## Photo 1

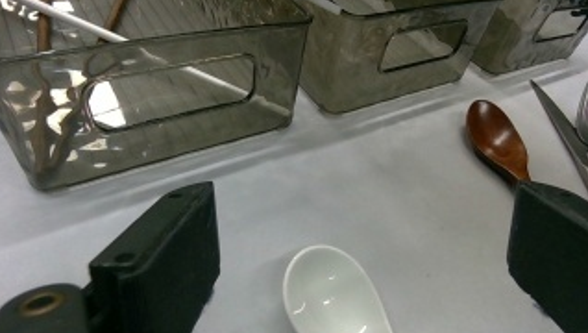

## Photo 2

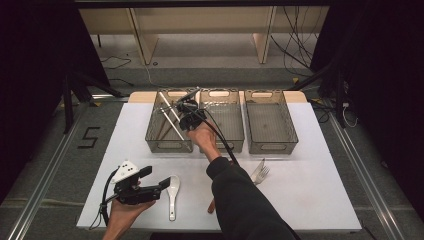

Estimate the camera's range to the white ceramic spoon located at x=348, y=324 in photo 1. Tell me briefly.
17.1 centimetres from the camera.
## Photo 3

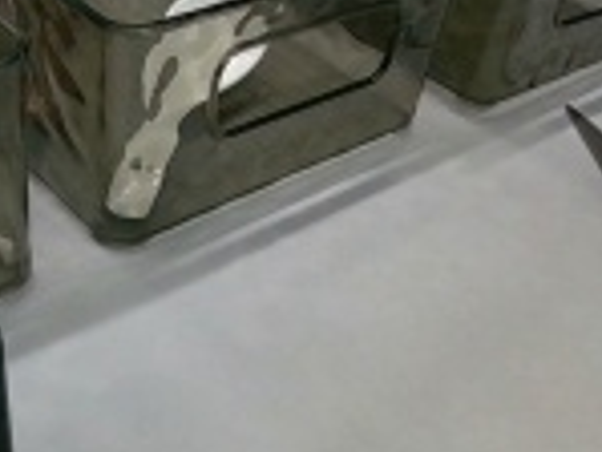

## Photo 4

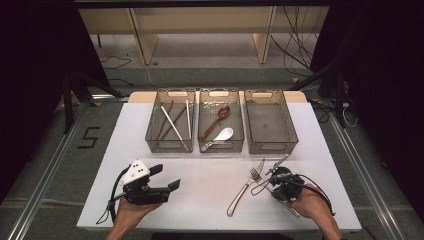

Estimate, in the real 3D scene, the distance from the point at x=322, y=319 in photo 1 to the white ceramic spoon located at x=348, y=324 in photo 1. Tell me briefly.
About 1.2 centimetres.
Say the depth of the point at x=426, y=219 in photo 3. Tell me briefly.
Roughly 31.7 centimetres from the viewpoint.
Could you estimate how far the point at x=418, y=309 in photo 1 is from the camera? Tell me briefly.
Looks like 19.0 centimetres.
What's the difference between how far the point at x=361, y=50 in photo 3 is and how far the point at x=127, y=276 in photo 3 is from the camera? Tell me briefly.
Roughly 6.1 centimetres farther from the camera.
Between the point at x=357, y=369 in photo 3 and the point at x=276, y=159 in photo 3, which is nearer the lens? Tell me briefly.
Looks like the point at x=357, y=369 in photo 3.
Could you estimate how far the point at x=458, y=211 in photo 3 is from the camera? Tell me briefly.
That's 32.4 centimetres.
